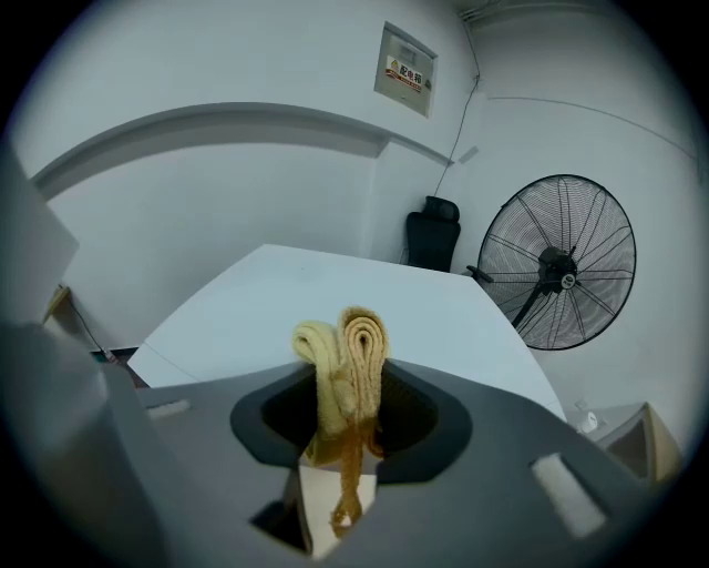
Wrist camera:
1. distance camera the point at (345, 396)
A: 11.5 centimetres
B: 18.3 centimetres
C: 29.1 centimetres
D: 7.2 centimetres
D
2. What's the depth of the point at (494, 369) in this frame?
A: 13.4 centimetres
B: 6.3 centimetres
A
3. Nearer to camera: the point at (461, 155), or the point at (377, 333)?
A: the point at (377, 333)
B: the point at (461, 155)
A
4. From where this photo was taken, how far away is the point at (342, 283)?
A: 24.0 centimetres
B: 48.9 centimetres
A
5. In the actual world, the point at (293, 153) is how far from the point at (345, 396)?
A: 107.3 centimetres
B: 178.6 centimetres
A
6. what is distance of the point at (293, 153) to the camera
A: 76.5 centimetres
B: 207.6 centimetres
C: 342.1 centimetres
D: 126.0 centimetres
A
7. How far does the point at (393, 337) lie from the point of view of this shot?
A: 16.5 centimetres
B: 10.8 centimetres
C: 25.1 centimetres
A
